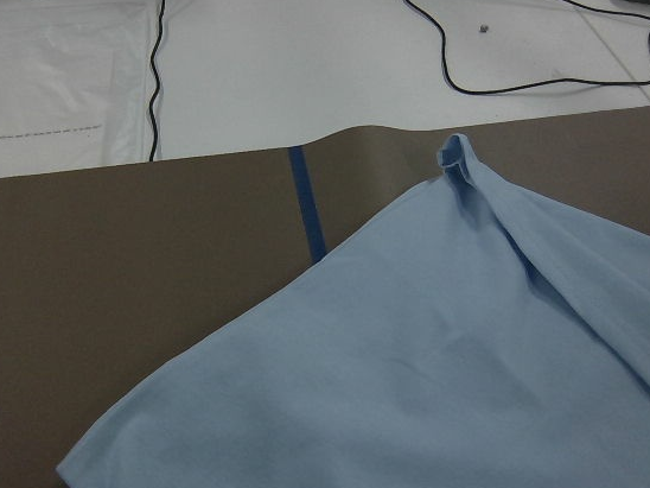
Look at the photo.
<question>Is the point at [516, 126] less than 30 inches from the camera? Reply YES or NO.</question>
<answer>YES</answer>
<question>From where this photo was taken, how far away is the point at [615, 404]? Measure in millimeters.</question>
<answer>288 millimeters, roughly.</answer>
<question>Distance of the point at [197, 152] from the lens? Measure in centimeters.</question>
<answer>Close to 53.7 centimeters.</answer>
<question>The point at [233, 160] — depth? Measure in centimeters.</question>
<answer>38.6 centimeters, roughly.</answer>
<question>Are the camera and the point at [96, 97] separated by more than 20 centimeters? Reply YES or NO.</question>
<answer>YES</answer>
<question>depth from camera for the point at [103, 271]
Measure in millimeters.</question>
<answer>It's roughly 327 millimeters from the lens.</answer>
